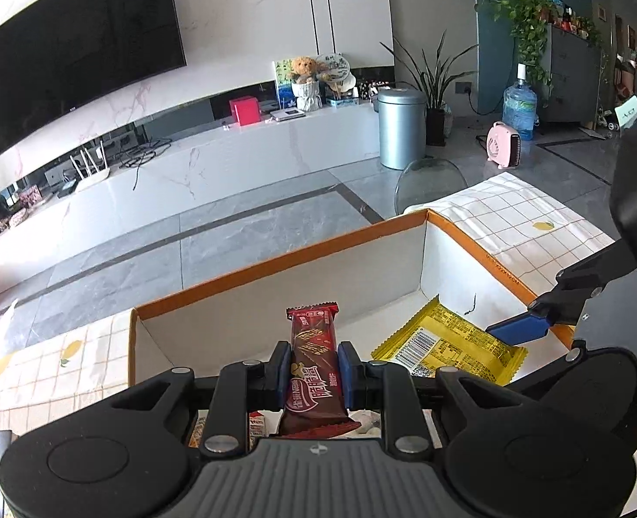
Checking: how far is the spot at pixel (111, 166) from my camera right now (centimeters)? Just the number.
136.5
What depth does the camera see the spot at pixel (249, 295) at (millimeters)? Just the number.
279
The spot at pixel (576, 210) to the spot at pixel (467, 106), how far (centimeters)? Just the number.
122.3
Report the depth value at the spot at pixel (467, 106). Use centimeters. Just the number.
202.3
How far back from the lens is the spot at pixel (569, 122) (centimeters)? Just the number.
227.0
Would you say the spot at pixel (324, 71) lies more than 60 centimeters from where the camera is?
yes
